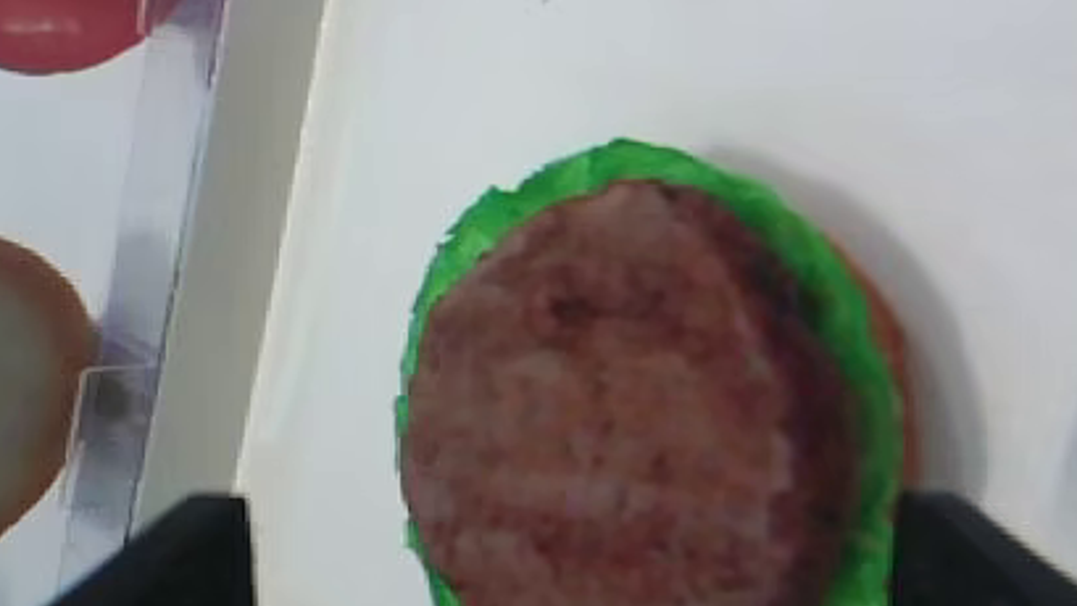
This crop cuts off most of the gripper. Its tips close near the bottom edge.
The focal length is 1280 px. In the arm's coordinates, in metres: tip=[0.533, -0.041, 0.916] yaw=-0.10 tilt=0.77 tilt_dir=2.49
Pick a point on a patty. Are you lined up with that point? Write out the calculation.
Patty: at (633, 472)
Spot straight below the gripper: (1042, 458)
Error right in the image ≈ -0.050 m
Error up in the image ≈ -0.002 m
Image right, in the arm's axes = (cos(yaw), sin(yaw)) = (cos(-0.10), sin(-0.10)) = (0.995, -0.100)
Image up, in the arm's axes = (-sin(yaw), cos(yaw)) = (0.100, 0.995)
Move = error right × image right + error up × image up = -0.050 × (0.995, -0.100) + (-0.002) × (0.100, 0.995) = (-0.050, 0.003) m
New position = tip + move = (0.533, -0.041) + (-0.050, 0.003) = (0.483, -0.038) m
Distance to move = √((-0.050)² + 0.003²) = 0.050 m
Lined up (within 0.02 m)? 0.050 ≥ 0.02, so no
